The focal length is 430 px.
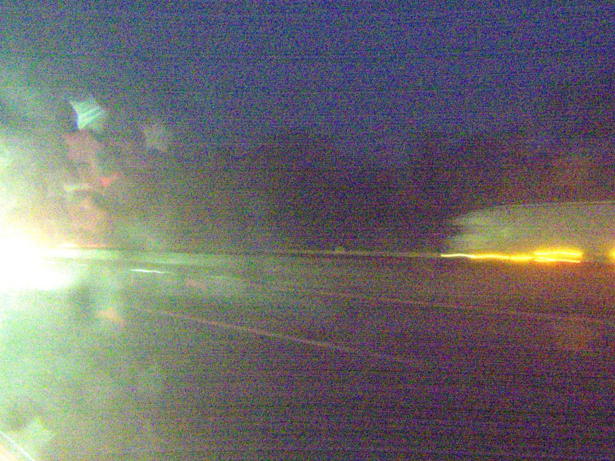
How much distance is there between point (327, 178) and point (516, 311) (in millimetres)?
54570

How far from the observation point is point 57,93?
44.8 inches

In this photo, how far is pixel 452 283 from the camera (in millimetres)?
9575

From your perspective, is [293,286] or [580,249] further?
[580,249]

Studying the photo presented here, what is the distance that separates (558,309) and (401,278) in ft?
10.6

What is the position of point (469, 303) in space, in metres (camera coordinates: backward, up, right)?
(-9.12, -1.49, 3.36)

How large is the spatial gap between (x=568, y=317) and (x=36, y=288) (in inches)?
504

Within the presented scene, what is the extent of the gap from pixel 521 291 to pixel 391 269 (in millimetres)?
2825

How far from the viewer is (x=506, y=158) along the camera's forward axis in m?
51.5

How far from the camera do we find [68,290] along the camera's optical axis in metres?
11.4

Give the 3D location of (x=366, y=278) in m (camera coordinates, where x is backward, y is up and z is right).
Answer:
(-10.80, -1.16, 1.46)

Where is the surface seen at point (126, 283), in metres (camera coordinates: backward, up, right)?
(-12.80, -1.59, -5.55)

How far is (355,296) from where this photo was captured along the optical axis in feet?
33.0

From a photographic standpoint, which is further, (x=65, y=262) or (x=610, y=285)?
(x=65, y=262)

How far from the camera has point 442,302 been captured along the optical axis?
30.8 feet

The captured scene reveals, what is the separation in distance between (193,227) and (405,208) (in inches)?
1236

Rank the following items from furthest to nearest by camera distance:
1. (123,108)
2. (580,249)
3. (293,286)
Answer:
(580,249), (293,286), (123,108)

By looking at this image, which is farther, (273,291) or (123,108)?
(273,291)

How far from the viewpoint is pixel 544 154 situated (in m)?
43.8

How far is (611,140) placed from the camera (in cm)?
4222

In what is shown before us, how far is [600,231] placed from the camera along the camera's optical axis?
2508 centimetres

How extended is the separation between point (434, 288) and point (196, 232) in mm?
58528

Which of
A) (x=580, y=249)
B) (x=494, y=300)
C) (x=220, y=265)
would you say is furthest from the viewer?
(x=580, y=249)
